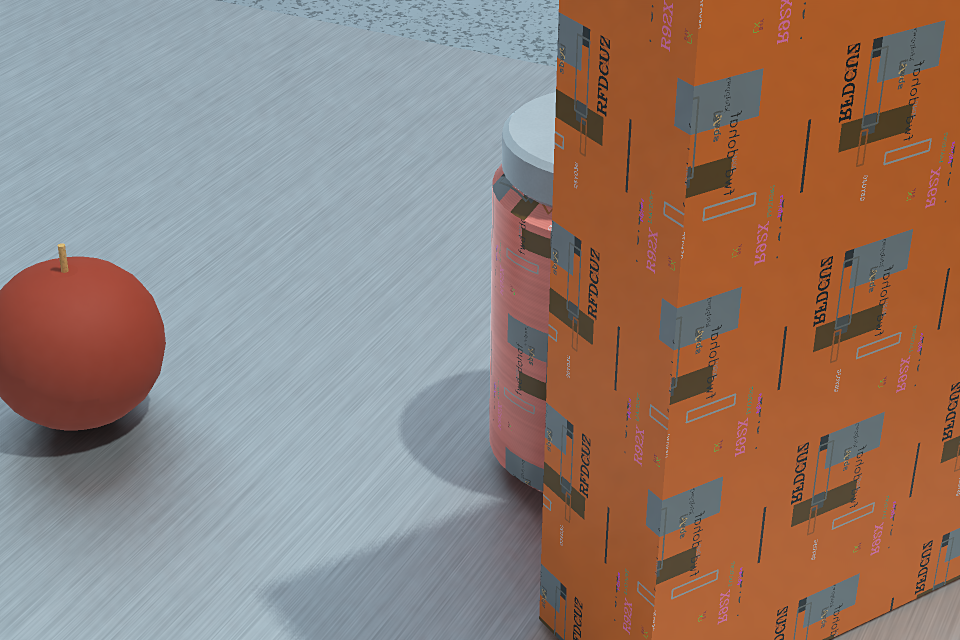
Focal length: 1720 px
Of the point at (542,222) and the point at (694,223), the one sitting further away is the point at (542,222).
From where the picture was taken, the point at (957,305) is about 19 inches away.
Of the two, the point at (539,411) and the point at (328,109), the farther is the point at (328,109).
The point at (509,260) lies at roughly 21 inches from the camera.
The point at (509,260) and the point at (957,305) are 6 inches apart.
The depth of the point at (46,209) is 30 inches.
